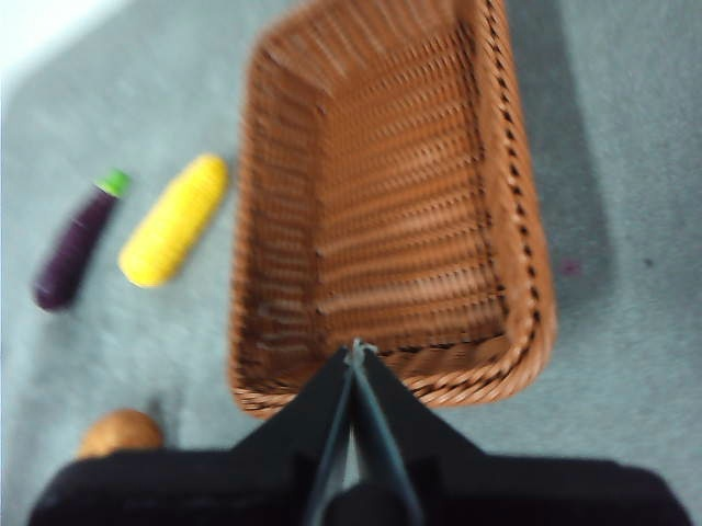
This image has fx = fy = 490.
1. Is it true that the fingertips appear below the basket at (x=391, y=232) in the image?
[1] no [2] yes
2
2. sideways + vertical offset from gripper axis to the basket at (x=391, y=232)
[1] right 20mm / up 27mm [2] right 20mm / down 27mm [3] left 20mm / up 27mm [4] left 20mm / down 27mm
2
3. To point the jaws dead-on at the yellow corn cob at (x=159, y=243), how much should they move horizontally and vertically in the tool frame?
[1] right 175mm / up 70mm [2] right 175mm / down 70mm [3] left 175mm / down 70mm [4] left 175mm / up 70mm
3
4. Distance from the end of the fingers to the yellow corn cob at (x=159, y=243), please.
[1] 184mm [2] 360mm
2
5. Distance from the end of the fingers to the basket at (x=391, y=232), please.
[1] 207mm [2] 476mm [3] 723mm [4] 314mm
1
